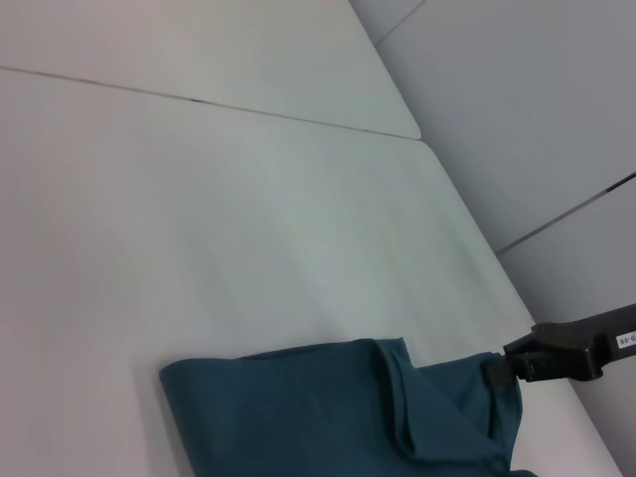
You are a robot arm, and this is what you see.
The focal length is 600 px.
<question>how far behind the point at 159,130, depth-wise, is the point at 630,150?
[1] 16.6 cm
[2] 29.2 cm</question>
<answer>2</answer>
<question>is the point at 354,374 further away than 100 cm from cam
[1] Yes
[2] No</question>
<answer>2</answer>
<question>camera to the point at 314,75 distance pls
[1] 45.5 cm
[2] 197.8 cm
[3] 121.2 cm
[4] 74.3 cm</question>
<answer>4</answer>
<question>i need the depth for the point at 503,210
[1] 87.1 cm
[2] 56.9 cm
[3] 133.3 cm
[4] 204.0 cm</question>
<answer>1</answer>
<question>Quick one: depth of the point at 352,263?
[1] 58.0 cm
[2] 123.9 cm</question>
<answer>1</answer>
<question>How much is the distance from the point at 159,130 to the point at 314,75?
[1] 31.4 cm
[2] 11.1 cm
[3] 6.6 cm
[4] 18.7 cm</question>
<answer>1</answer>
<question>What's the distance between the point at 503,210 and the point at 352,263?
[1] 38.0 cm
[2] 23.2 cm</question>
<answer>1</answer>
